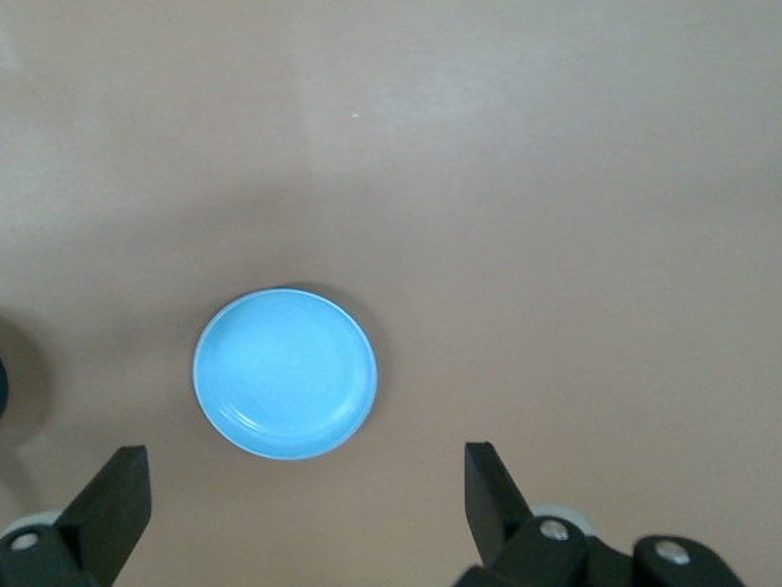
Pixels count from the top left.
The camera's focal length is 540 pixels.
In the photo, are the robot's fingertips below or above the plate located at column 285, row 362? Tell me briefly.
The robot's fingertips appear below the plate located at column 285, row 362 in the photo.
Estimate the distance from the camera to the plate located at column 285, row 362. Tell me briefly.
Approximately 0.602 metres.
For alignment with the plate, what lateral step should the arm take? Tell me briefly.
0.049 metres to the left, more or less.
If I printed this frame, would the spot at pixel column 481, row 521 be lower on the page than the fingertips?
Yes.
